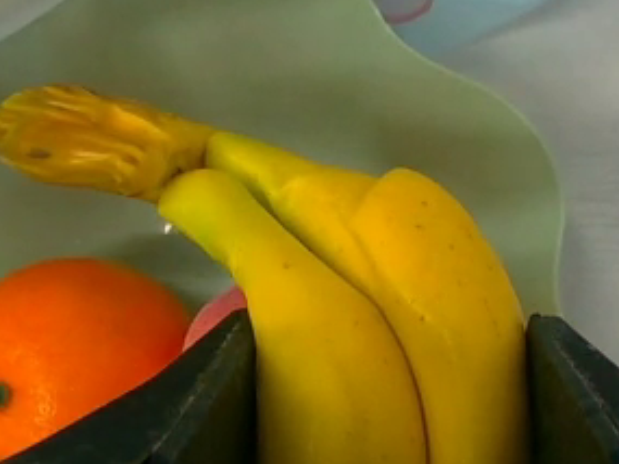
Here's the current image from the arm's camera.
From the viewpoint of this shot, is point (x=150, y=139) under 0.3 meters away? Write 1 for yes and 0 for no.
1

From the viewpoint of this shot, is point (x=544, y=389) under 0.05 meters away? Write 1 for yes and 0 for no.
0

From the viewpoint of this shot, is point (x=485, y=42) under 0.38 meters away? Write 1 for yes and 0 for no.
1

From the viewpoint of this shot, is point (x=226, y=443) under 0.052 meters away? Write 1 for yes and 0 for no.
0

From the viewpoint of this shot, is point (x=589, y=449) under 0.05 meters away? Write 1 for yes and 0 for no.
0

